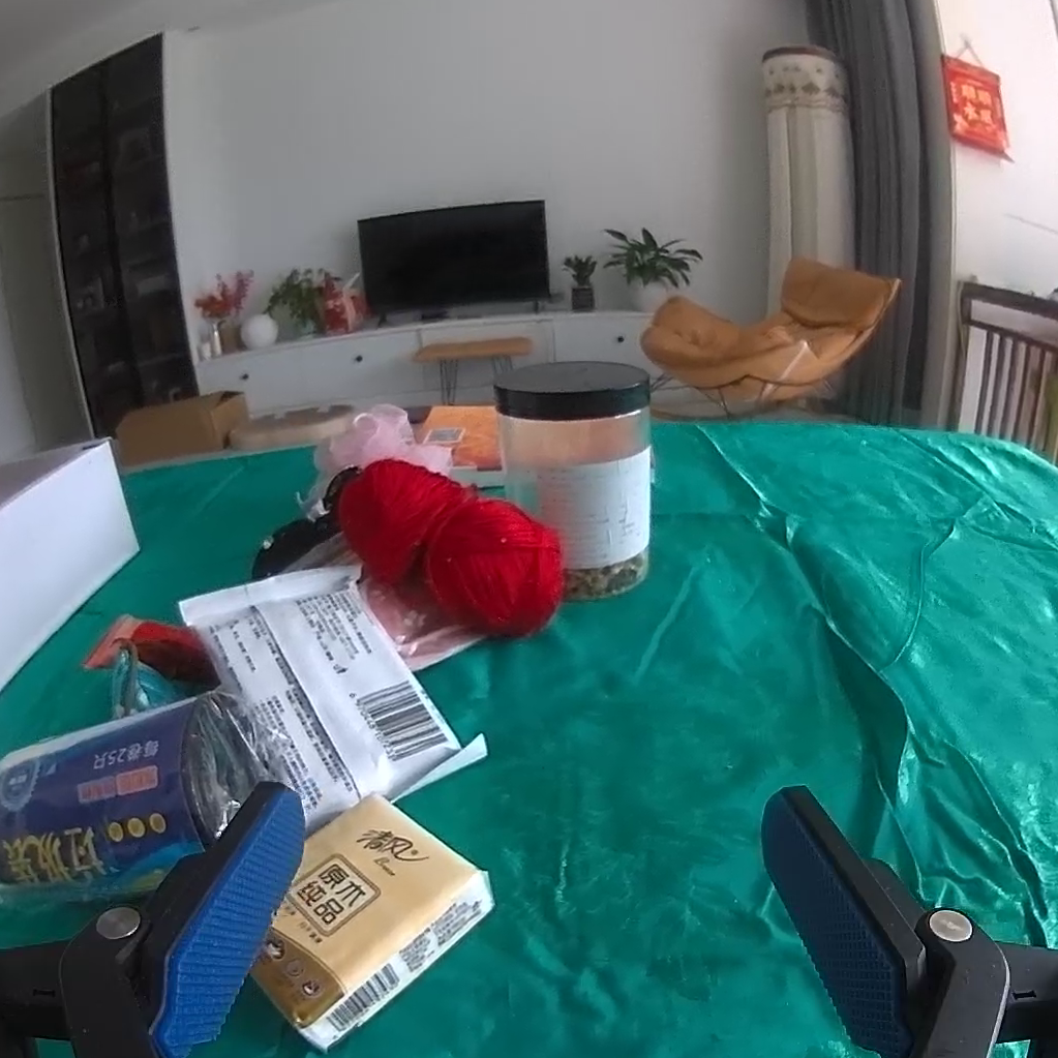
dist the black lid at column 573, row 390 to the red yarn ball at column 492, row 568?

approx. 4 in

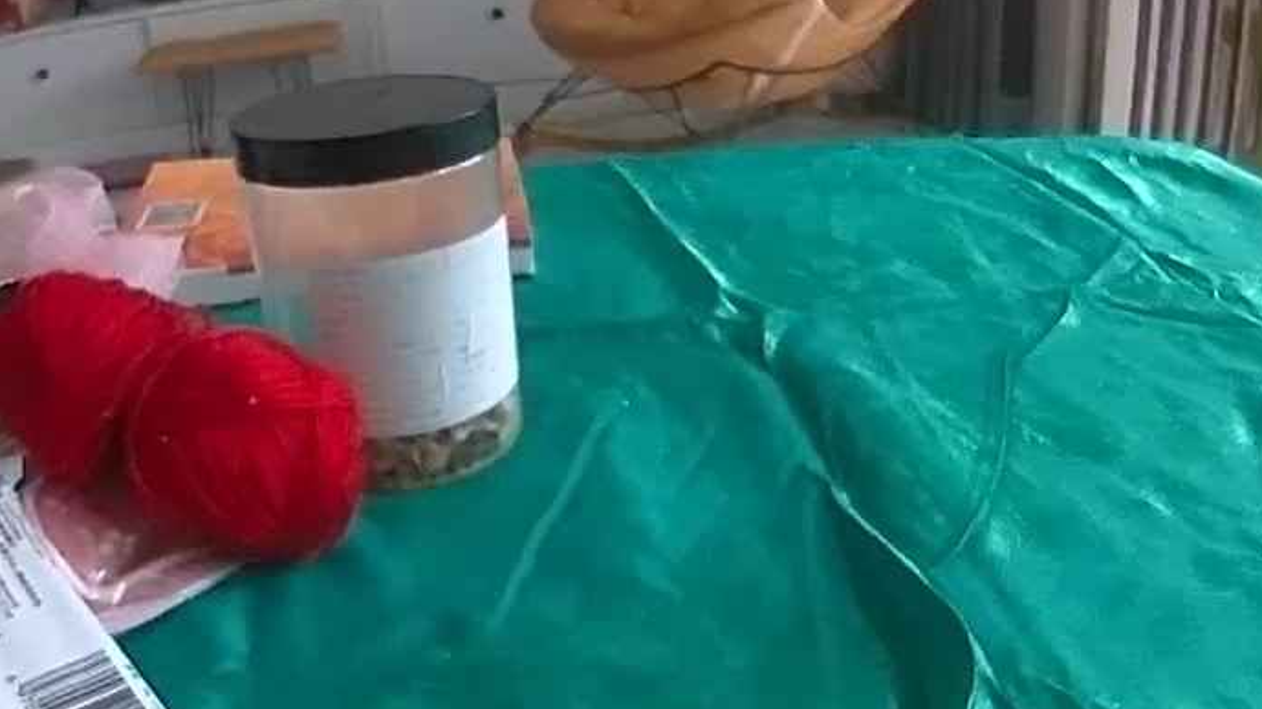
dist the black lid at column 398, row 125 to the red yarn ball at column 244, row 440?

approx. 4 in

